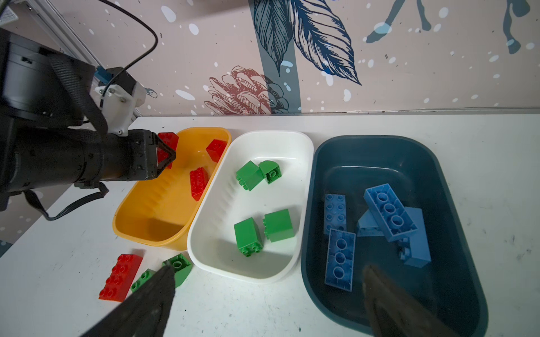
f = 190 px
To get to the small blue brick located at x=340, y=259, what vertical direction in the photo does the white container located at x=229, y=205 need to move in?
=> Down.
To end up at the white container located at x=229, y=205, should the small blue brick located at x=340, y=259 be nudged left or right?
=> Left.
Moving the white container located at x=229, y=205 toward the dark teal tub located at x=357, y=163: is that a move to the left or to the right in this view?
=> Right.
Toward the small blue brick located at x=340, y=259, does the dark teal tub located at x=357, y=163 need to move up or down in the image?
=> Down.
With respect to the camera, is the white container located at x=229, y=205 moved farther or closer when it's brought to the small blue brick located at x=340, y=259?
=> Closer.
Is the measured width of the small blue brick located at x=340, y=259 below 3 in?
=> Yes.
